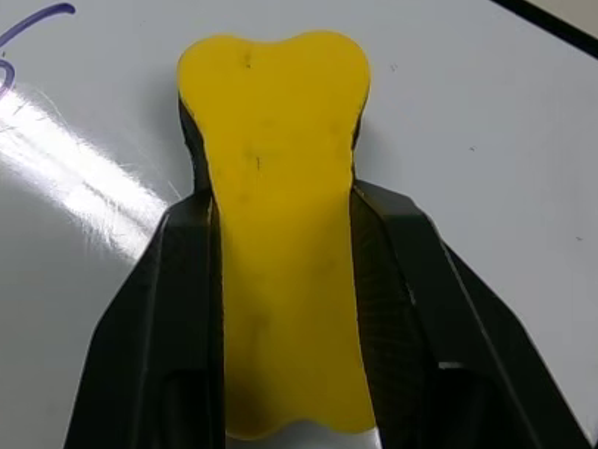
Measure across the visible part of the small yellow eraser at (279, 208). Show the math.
Real size ≈ 6.6 cm
Edges: (272, 43), (289, 421)
Apparent size = sqrt((289 - 272)^2 + (421 - 43)^2) = 378 px
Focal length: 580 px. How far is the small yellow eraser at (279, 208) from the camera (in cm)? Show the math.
Distance from the camera = focal length * real size / apparent size = 580 * 6.6 / 378 = 10.1 cm
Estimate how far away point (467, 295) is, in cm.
6.9
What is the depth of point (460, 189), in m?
0.12
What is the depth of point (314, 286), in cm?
9.5
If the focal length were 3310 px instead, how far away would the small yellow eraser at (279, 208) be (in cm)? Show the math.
Distance from the camera = focal length * real size / apparent size = 3310 * 6.6 / 378 = 57.8 cm
